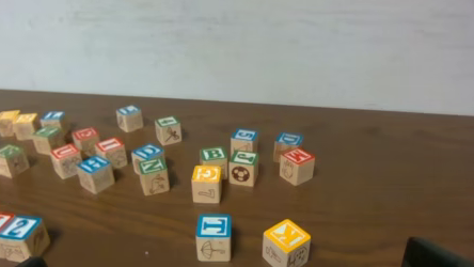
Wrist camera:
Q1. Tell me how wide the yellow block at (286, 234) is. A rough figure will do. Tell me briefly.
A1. Around 26 millimeters across.

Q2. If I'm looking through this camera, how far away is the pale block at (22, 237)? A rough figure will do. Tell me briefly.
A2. 305 millimeters or so.

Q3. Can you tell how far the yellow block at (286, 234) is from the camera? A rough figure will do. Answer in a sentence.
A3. Its depth is about 299 millimeters.

